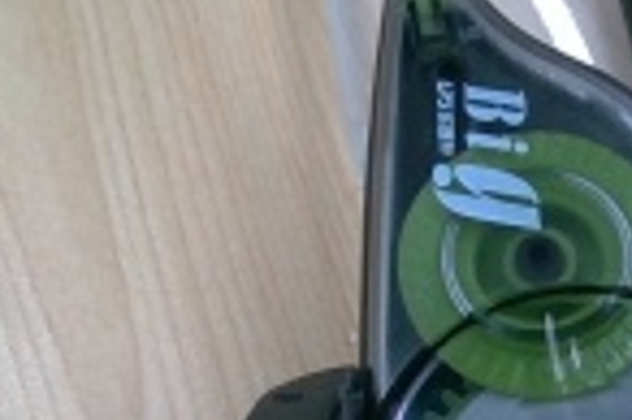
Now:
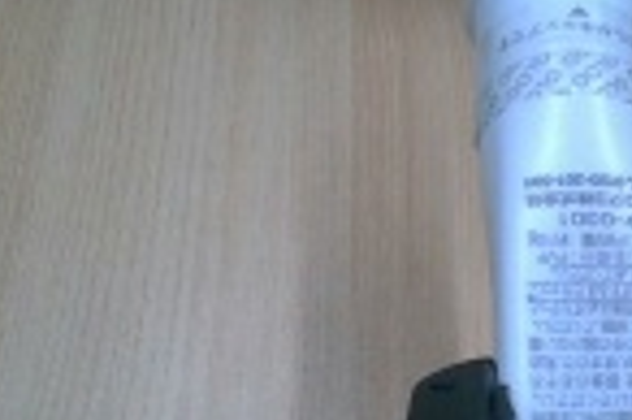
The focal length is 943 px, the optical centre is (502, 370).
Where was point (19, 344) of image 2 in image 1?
out of view
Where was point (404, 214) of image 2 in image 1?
out of view
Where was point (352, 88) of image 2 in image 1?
out of view
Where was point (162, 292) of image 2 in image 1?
out of view
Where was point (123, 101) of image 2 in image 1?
out of view
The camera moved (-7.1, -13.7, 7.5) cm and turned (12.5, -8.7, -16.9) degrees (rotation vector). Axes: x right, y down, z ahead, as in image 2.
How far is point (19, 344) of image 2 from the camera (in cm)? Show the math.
Same point in image 1: out of view, so can't triangulate
Depth by eye ≈ 16.1 cm
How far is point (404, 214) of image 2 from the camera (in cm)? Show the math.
Same point in image 1: out of view, so can't triangulate
Depth by eye ≈ 17.9 cm
